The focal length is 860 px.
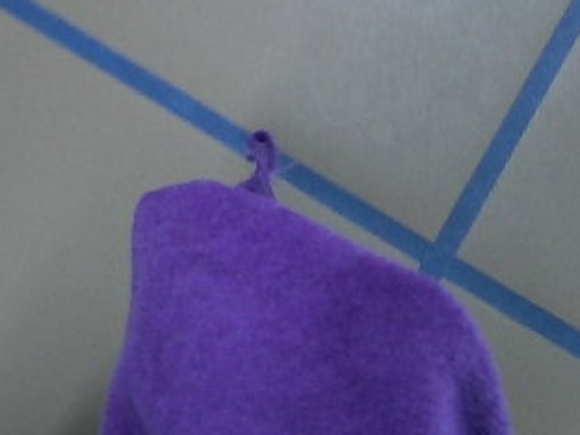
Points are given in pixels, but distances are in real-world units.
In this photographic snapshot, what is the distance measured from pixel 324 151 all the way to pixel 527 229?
0.289 feet

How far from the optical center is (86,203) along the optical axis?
33.9cm

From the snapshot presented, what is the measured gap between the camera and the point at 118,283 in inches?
13.15

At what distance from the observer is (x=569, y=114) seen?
0.363 meters

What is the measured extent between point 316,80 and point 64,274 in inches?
5.07

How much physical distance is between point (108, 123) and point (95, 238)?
0.156ft

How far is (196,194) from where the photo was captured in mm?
241

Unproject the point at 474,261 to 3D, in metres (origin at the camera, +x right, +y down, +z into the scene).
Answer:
(0.074, 0.018, 0.348)

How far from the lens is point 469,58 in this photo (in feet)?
1.193

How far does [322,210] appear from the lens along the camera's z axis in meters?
0.346

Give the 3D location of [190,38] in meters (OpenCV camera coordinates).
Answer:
(-0.041, -0.075, 0.355)

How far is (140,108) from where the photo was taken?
0.348 metres

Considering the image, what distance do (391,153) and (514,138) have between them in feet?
0.170

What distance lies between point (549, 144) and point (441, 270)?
71 mm

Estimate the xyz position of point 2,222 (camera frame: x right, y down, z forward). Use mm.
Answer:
(-113, 2, 335)

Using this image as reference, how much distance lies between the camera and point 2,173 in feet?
1.109

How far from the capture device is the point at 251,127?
35.0 cm

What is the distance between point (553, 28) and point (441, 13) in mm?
48
